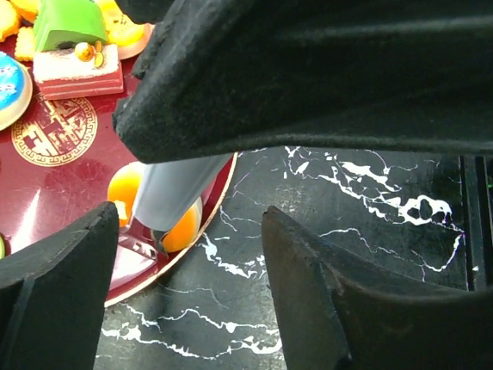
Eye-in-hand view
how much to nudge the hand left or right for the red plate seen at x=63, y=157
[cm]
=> Left by 10.4 cm.
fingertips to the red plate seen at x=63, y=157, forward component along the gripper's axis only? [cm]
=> 11.6 cm.
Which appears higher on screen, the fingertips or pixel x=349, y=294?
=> The fingertips.
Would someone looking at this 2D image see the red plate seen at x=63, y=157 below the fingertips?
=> No.
